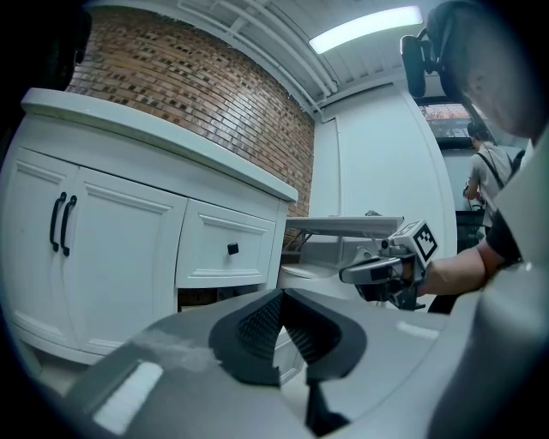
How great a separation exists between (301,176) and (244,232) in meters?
1.11

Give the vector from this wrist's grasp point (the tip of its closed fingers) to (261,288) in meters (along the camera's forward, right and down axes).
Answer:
(0.330, -0.065, 0.194)

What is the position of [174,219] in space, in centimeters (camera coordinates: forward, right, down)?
(25.1, -23.3, -0.2)

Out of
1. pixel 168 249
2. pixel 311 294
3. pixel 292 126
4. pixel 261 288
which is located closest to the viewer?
pixel 311 294

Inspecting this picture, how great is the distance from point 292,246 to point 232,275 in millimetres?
839

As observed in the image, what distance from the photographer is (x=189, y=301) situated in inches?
22.33

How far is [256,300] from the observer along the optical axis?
82 millimetres

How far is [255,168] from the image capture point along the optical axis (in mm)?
364

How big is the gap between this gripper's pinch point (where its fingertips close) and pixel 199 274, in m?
0.28

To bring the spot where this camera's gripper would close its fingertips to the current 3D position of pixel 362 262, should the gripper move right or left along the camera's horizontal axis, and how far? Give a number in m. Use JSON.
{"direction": "right", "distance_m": 0.161}

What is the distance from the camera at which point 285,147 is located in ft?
3.77

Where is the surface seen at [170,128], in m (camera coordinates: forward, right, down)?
(0.201, -0.235, -0.205)

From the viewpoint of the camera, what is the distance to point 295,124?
126.4cm

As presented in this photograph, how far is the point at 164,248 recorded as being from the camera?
0.23 meters

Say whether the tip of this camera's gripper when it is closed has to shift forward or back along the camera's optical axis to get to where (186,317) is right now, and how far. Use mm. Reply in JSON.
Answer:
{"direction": "back", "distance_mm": 56}

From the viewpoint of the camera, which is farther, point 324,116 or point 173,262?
point 324,116

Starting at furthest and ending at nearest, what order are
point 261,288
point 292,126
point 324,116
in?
point 324,116
point 292,126
point 261,288

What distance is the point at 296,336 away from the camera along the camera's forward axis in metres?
0.08

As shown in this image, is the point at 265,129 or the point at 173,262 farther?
the point at 265,129

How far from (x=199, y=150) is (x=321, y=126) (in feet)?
5.93

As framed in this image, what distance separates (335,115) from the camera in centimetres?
131.6

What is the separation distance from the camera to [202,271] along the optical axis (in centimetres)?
29.3

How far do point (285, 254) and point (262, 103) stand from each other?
4.505 feet

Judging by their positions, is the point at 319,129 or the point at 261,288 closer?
the point at 261,288

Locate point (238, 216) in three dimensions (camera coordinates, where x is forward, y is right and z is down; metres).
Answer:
(0.364, -0.109, -0.012)

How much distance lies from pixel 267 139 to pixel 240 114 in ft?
0.98

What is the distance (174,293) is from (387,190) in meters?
1.40
